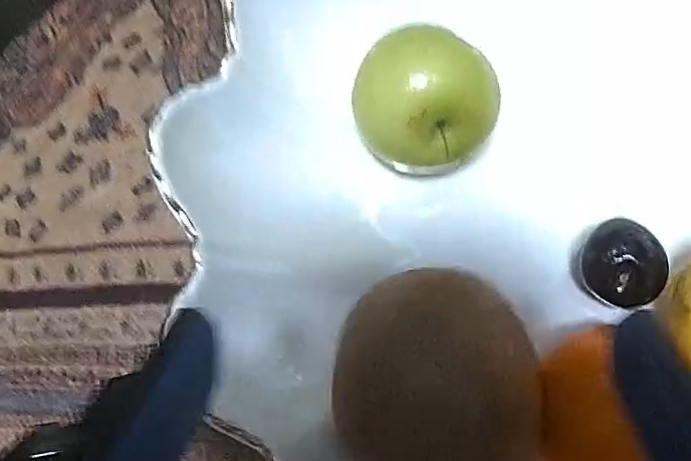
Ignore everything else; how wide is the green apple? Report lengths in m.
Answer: 0.047
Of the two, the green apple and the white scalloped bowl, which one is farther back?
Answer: white scalloped bowl
